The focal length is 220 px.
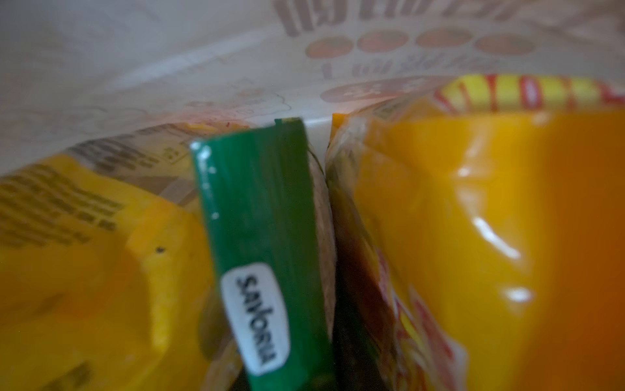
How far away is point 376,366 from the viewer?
0.067 metres

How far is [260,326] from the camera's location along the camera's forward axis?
0.144ft

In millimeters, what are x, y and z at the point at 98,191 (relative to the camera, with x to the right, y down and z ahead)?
(-55, -1, 58)

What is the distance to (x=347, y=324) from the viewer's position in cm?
8.2

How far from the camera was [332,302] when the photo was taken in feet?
0.241

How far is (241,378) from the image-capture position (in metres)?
0.059

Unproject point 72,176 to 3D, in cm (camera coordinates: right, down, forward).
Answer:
(-6.2, -0.4, 5.7)

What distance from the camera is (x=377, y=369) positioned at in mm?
62

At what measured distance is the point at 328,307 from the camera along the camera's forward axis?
0.221 feet

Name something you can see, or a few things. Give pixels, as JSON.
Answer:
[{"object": "dark green glossy packet", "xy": [261, 217]}]

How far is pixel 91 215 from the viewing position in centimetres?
5.4
